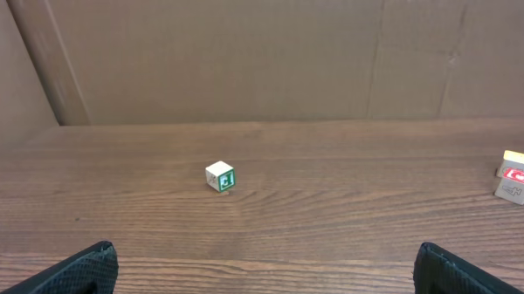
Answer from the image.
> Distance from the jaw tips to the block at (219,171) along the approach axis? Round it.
28cm
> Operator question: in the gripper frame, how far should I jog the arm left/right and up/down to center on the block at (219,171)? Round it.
left 6cm / down 12cm
